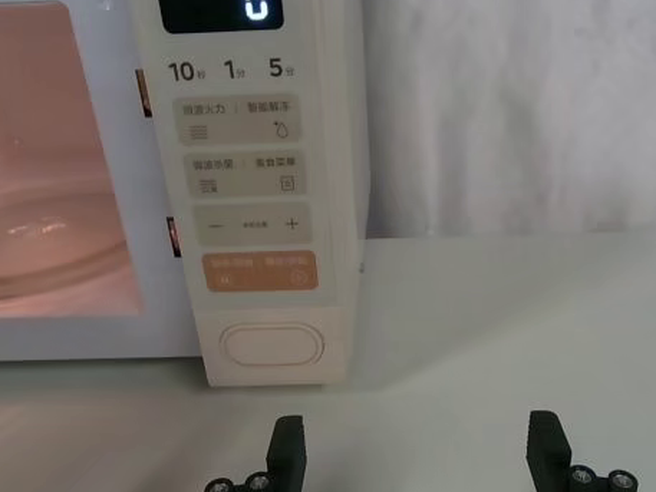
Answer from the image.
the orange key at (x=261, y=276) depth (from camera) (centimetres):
29
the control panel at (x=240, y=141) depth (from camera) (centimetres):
26
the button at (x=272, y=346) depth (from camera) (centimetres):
31
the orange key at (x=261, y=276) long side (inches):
2
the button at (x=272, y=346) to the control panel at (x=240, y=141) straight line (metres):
0.11
